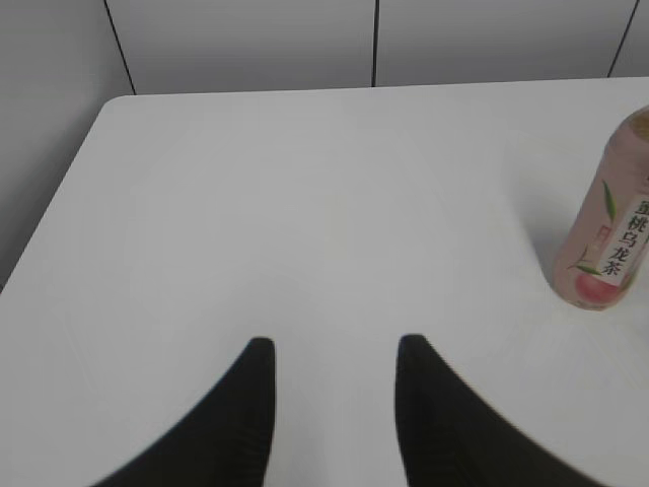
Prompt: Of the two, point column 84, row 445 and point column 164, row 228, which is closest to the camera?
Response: Point column 84, row 445.

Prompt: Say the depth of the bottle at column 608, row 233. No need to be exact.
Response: 39 cm.

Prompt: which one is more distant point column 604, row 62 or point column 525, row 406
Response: Point column 604, row 62.

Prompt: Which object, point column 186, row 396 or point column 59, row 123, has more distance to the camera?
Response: Point column 59, row 123.

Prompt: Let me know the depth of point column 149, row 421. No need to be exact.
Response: 38 cm.

